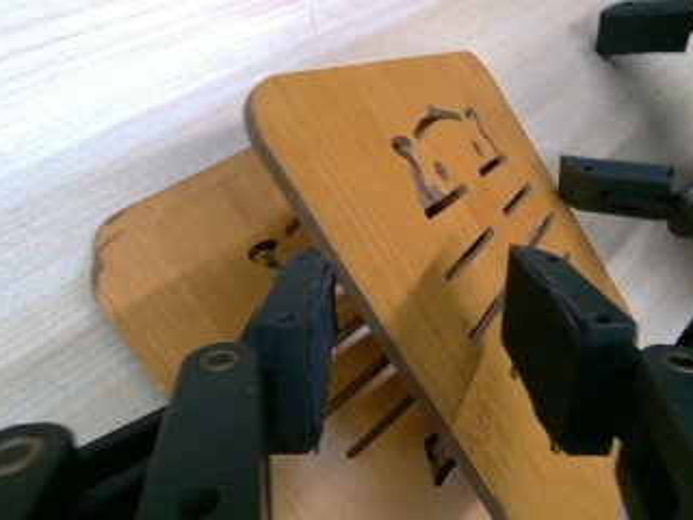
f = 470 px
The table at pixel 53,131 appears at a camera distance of 0.14 m.
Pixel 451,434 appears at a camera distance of 0.12 m.
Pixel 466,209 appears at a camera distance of 0.15 m.
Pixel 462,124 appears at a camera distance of 0.17 m.
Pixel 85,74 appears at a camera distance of 0.14 m.
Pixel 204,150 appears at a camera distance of 0.15 m.
